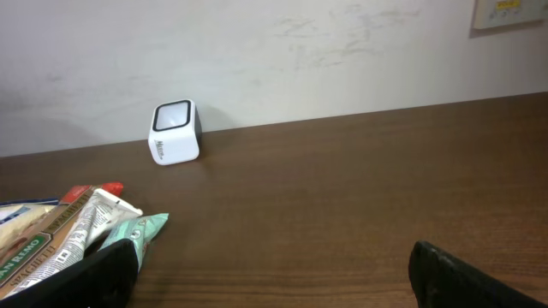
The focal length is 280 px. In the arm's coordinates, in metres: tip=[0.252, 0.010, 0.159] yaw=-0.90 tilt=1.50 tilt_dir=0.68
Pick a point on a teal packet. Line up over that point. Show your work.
Teal packet: pixel (139, 229)
Spot straight below the gripper: below the image
Offset right in the image ≈ -0.178 m
Offset up in the image ≈ 0.173 m
Image right, in the arm's axes = (cos(yaw), sin(yaw)) = (cos(-0.90), sin(-0.90)) = (0.622, -0.783)
Image up, in the arm's axes = (-sin(yaw), cos(yaw)) = (0.783, 0.622)
Move = offset right · image right + offset up · image up = -0.178 · (0.622, -0.783) + 0.173 · (0.783, 0.622) = (0.025, 0.247) m
Goal = tip + move = (0.252, 0.010) + (0.025, 0.247) = (0.277, 0.257) m
Distance to move = √(0.025² + 0.247²) = 0.248 m
Already lined up (within 0.02 m)? 0.248 ≥ 0.02, so no
